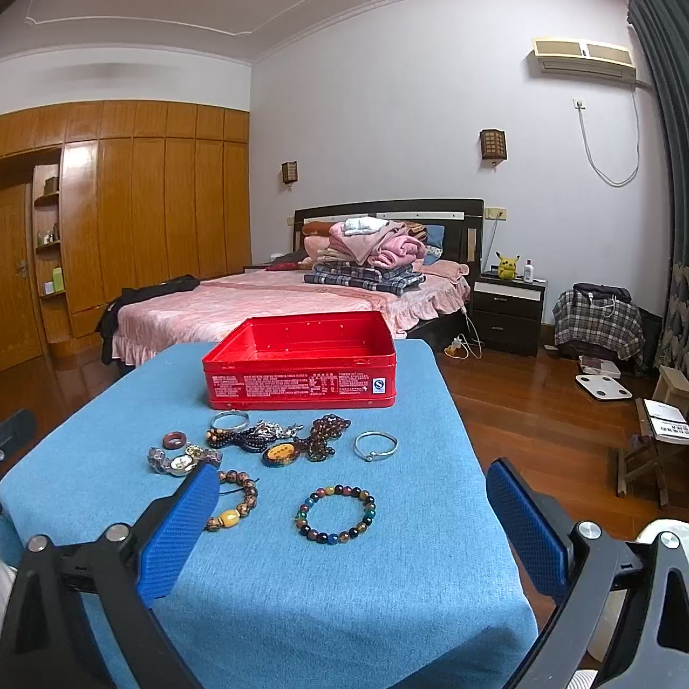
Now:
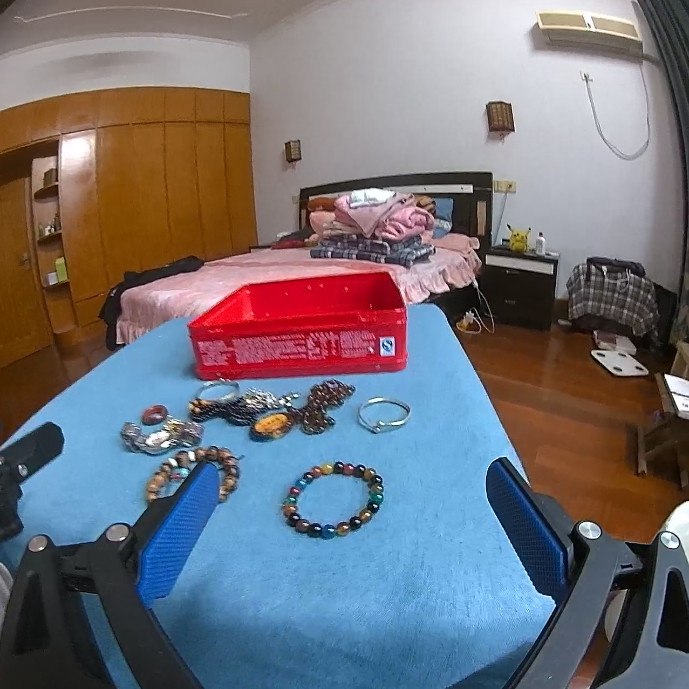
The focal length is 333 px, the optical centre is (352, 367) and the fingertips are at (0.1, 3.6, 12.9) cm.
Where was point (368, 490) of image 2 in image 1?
[363, 508]
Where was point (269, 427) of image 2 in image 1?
[279, 455]
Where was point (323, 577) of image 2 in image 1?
[330, 574]
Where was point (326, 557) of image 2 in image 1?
[332, 559]
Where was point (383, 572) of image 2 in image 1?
[375, 570]
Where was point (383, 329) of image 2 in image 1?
[375, 371]
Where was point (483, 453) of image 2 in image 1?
[458, 480]
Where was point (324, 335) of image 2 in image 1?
[324, 375]
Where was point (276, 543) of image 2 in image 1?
[292, 549]
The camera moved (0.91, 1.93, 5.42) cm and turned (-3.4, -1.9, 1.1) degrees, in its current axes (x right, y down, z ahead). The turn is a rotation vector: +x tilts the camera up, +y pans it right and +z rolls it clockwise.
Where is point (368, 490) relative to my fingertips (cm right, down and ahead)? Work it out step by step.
In image 1: (363, 508)
Lens distortion: small
Without the rotation = (363, 508) rotated by (3.4, 1.9, -1.1) degrees = (376, 485)
Shift in x = 376 - 368 = 8 px, too small to triangulate
Estimated depth ≈ 20.5 cm
Right of the camera ≈ 1.0 cm
Down from the camera ≈ 8.0 cm
From the fingertips = (right, down, depth) - fingertips = (1.0, 8.0, 20.5) - (0.1, 3.6, 12.9) = (0.9, 4.4, 7.6) cm
Between the fingers? no
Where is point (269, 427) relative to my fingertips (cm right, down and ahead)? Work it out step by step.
In image 1: (279, 455)
Lens distortion: small
Without the rotation = (279, 455) rotated by (3.4, 1.9, -1.1) degrees = (293, 435)
Shift in x = 293 - 269 = 24 px
Pixels from centre = 293 - 352 = -59 px
Depth = (focal length * move right - pixels from centre * move ahead) / shift = (333 * 0.91 - (-59) * 5.42) / 24 = (303.03 - (-319.78)) / 24 = 622.81 / 24 = 26.0 cm
Right of the camera ≈ -6.7 cm
Down from the camera ≈ 4.8 cm
From the fingertips = (right, down, depth) - fingertips = (-6.7, 4.8, 26.0) - (0.1, 3.6, 12.9) = (-6.8, 1.2, 13.1) cm
Between the fingers? no
